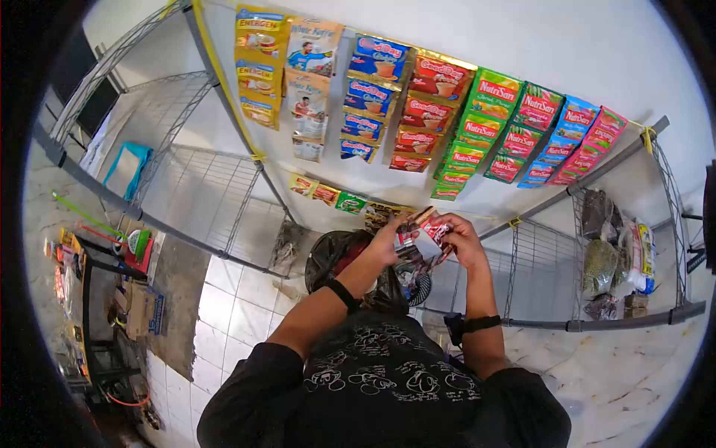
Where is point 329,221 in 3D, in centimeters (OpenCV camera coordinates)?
(-27.3, 2.4, 143.8)

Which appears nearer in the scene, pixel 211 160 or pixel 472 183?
pixel 472 183

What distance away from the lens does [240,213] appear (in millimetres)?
623

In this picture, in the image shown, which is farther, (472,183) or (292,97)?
(472,183)

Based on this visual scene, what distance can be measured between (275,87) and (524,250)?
30.70 inches

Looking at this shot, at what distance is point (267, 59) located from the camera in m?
0.28

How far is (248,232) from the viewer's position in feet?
3.28

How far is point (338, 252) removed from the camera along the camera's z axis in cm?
90.1

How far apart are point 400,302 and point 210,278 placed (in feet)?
4.47

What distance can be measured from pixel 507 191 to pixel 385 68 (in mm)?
460

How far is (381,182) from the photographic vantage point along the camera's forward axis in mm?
722

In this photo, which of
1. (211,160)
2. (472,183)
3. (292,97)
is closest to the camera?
(292,97)

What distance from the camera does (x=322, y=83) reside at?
0.32 m

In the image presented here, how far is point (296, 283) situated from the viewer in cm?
144.9

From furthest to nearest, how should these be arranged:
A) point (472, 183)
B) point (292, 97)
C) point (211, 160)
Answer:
point (211, 160)
point (472, 183)
point (292, 97)

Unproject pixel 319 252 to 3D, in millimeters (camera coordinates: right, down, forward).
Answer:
(-233, 154, 982)

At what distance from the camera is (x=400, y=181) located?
69.3cm

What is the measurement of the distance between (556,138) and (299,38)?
0.44 m

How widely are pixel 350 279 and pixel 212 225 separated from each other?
57.2cm

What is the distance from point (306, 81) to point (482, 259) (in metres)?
0.47

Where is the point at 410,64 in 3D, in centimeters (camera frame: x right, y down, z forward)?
(5.3, -21.6, 26.8)

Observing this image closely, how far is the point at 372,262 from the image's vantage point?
1.454ft
